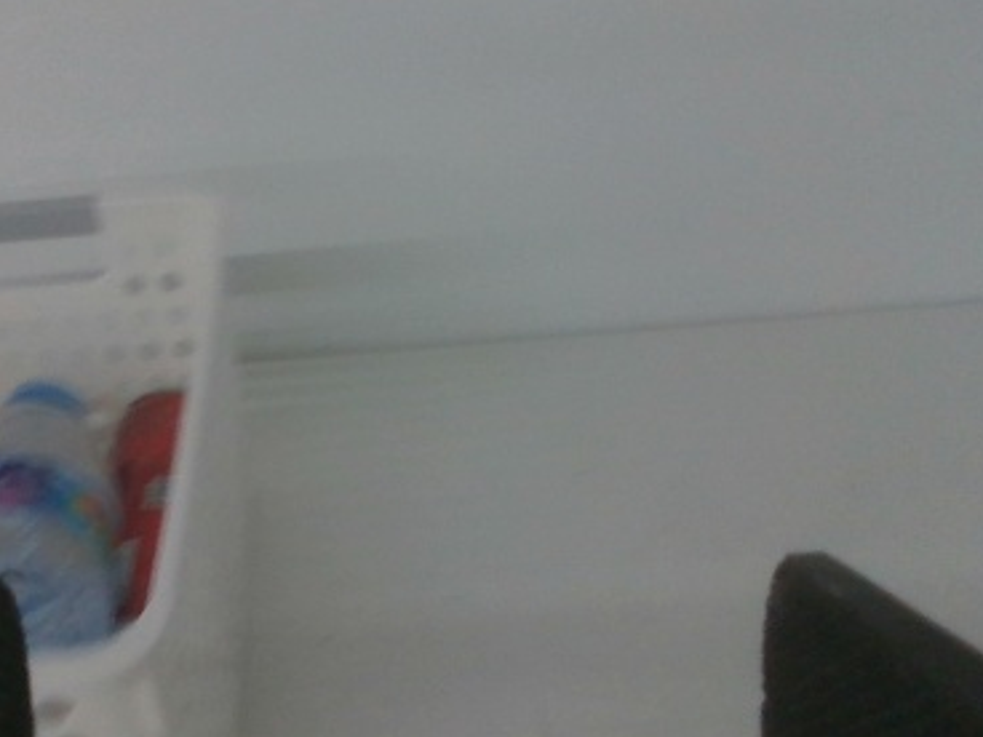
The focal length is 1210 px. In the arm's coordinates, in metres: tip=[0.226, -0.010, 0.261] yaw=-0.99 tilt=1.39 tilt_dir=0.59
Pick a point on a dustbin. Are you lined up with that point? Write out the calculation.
Dustbin: at (185, 479)
Spot straight below the gripper: below the picture
Offset right in the picture ≈ -0.056 m
Offset up in the picture ≈ 0.165 m
Picture right, in the arm's axes = (cos(yaw), sin(yaw)) = (cos(-0.99), sin(-0.99)) = (0.549, -0.836)
Picture up, in the arm's axes = (-sin(yaw), cos(yaw)) = (0.836, 0.549)
Move = offset right × picture right + offset up × picture up = -0.056 × (0.549, -0.836) + 0.165 × (0.836, 0.549) = (0.107, 0.137) m
Goal = tip + move = (0.226, -0.010) + (0.107, 0.137) = (0.333, 0.127) m
Distance to move = √(0.107² + 0.137²) = 0.174 m
Lined up (within 0.02 m)? 0.174 ≥ 0.02, so no
